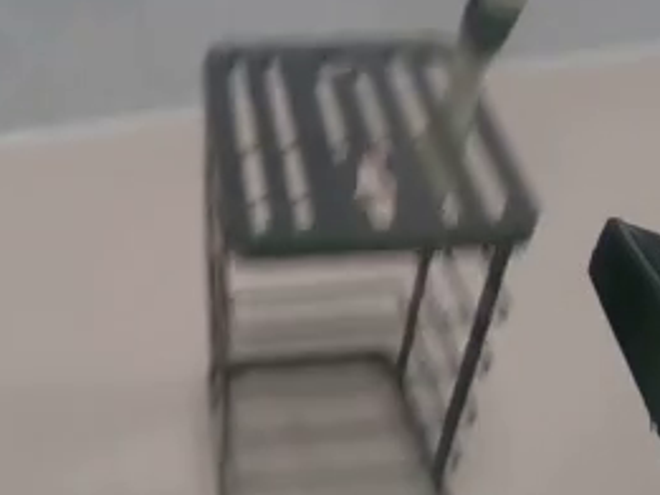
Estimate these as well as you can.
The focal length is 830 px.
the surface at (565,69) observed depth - 778mm.
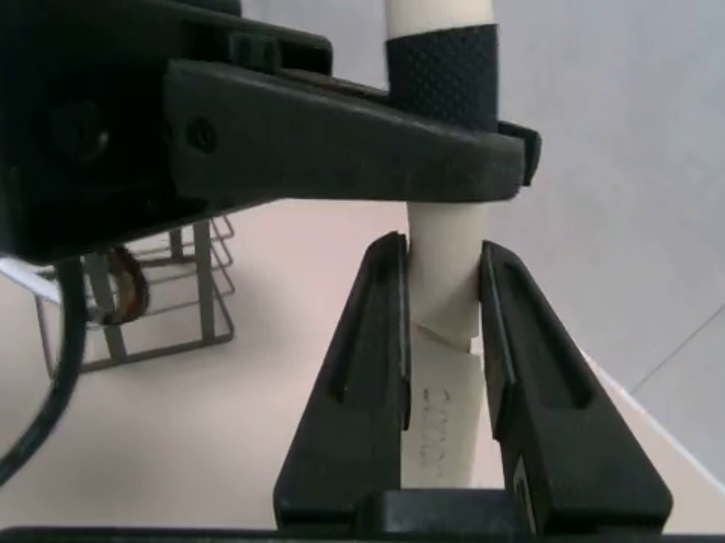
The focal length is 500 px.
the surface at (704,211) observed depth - 447mm.
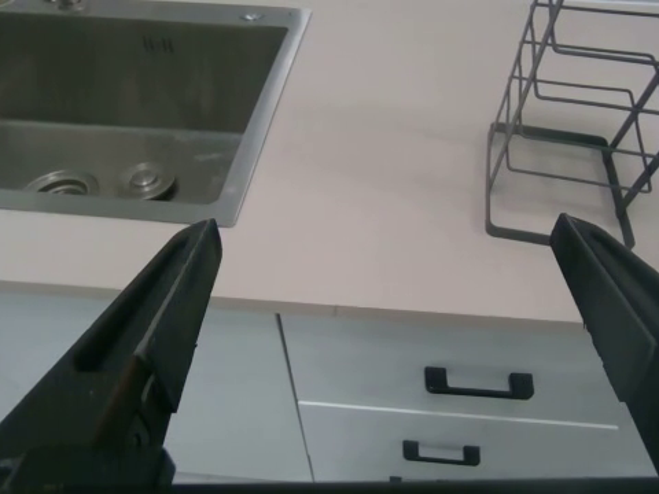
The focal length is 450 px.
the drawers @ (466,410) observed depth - 481mm.
